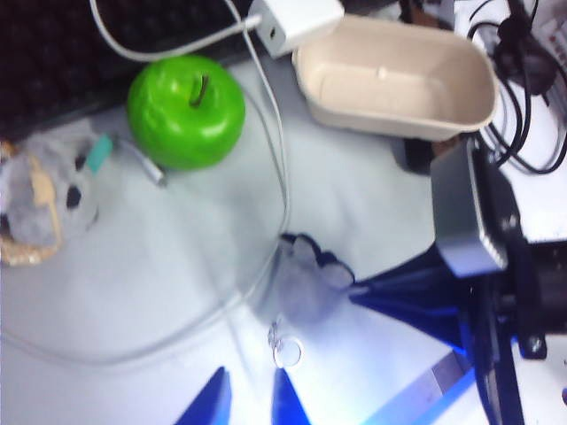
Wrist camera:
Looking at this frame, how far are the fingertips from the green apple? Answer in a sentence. I estimate 8.5 inches.
